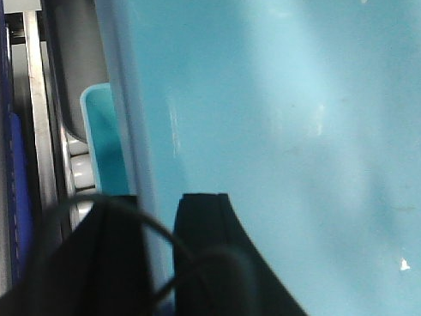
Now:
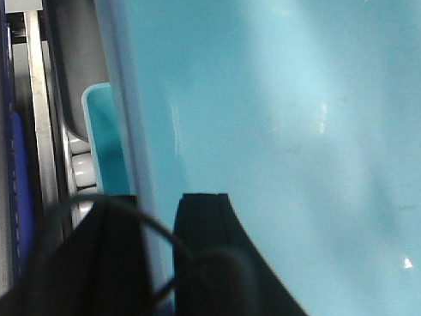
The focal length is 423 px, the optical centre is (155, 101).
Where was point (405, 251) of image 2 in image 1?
[404, 252]
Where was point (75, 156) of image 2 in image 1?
[73, 157]
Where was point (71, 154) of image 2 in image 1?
[70, 156]
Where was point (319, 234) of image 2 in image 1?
[320, 236]
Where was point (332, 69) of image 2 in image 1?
[332, 70]
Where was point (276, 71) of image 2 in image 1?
[276, 72]
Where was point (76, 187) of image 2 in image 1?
[75, 188]
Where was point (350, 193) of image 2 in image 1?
[351, 195]
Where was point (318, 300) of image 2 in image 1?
[319, 302]
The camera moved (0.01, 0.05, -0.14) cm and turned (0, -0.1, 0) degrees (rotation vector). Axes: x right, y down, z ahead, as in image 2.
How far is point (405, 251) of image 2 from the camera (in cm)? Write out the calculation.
In image 1: (404, 252)
Lens distortion: small
With the camera's turn undone = (404, 252) rotated by (0, 0.1, 0) degrees = (405, 252)
Shift in y = 252 - 251 = 1 px, too small to triangulate
Depth by eye ≈ 20.7 cm
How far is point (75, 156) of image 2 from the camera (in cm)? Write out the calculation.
In image 1: (73, 157)
Lens distortion: small
With the camera's turn undone = (73, 157) rotated by (0, 0.1, 0) degrees = (74, 157)
Shift in x = 74 - 75 = -1 px, too small to triangulate
Depth by eye ≈ 43.5 cm
